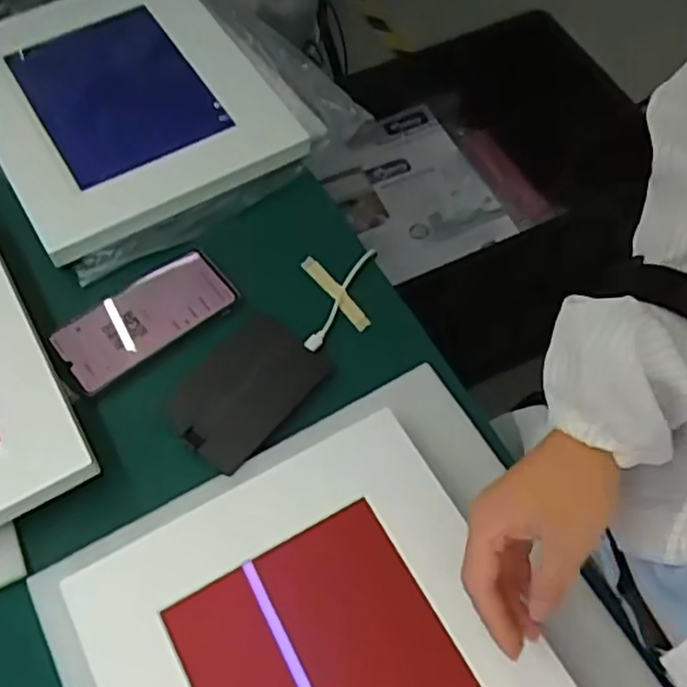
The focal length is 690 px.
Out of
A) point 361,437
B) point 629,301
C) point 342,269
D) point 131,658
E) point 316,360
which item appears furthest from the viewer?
point 342,269

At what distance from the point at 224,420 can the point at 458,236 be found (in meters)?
0.688

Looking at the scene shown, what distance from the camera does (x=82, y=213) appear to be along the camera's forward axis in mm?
602

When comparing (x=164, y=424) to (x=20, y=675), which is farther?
(x=164, y=424)

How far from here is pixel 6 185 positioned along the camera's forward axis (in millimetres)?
606

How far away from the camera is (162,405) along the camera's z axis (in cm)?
52.7

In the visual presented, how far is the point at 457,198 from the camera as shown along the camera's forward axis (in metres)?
1.162

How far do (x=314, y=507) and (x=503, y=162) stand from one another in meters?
0.892

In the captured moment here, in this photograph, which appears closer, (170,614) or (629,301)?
(629,301)

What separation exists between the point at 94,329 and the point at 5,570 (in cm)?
19.4

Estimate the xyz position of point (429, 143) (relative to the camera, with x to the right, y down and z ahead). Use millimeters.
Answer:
(149, -344, 1219)

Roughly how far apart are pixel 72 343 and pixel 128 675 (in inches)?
10.27

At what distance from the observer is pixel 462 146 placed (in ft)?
4.030

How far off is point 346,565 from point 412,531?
5.0cm

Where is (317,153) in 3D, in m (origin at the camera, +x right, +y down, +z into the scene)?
(-0.026, -0.188, 0.700)

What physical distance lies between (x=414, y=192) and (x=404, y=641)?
0.855 metres

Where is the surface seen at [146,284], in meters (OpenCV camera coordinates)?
(-0.161, -0.048, 0.570)

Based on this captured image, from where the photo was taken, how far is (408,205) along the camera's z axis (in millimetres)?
1150

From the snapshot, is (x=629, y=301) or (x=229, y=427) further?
(x=229, y=427)

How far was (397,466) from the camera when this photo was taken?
1.576 ft

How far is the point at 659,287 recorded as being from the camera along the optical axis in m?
0.364

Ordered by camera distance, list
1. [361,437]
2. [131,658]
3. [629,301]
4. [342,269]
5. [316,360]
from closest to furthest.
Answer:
[629,301], [131,658], [361,437], [316,360], [342,269]

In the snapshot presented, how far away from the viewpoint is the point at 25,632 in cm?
45.0
